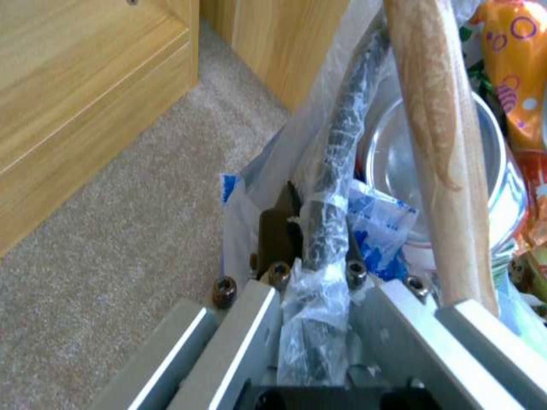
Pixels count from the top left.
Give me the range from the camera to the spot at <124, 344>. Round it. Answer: 33 centimeters
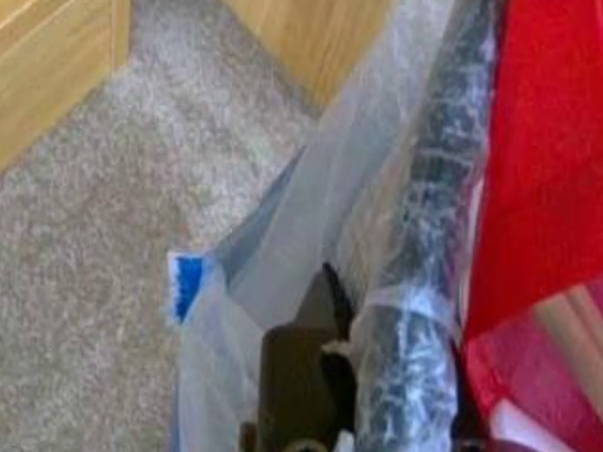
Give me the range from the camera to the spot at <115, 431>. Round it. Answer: 36 centimeters
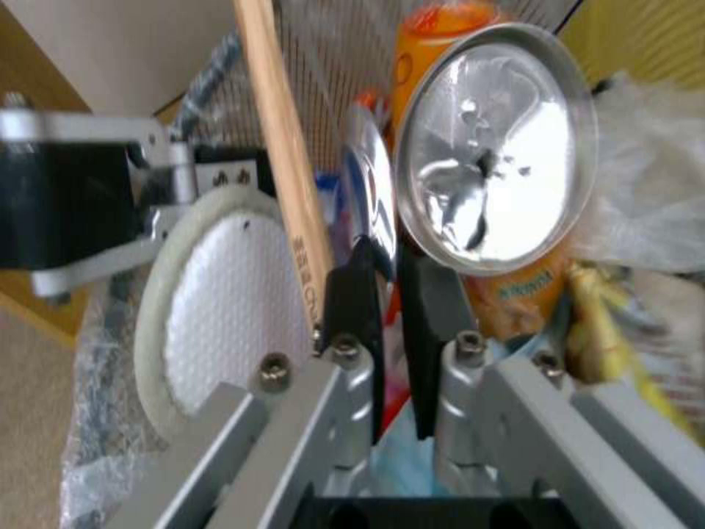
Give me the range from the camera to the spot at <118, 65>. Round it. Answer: 78 centimeters
